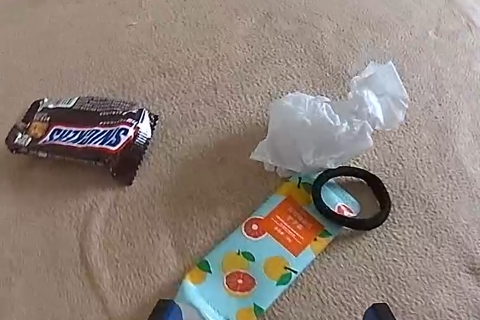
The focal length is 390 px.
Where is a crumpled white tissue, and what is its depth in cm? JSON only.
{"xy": [331, 122], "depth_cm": 17.5}
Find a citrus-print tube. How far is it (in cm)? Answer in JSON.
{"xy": [261, 254], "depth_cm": 17.2}
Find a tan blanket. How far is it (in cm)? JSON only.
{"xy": [331, 33], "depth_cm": 25.4}
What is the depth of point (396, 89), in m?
0.178
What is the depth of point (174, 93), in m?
0.218
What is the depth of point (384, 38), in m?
0.258
